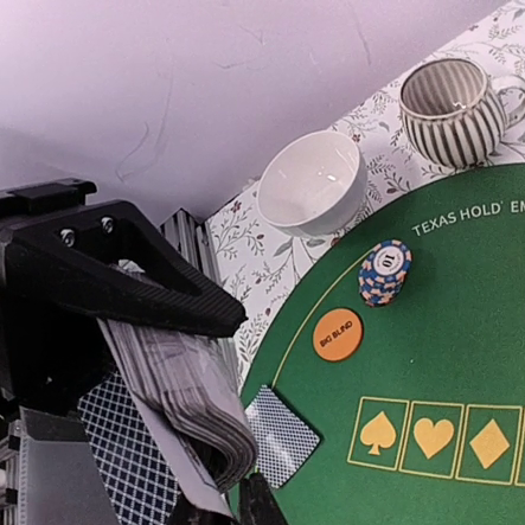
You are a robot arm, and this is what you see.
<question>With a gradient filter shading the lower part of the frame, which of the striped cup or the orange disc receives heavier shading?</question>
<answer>the orange disc</answer>
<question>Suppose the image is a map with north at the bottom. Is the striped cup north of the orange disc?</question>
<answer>no</answer>
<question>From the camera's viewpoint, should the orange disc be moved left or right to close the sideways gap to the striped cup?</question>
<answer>right</answer>
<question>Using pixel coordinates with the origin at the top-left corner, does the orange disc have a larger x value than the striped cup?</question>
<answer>no</answer>
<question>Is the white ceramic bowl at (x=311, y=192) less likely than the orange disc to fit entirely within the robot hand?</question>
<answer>yes</answer>
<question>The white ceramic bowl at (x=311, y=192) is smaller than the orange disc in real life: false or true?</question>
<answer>false</answer>
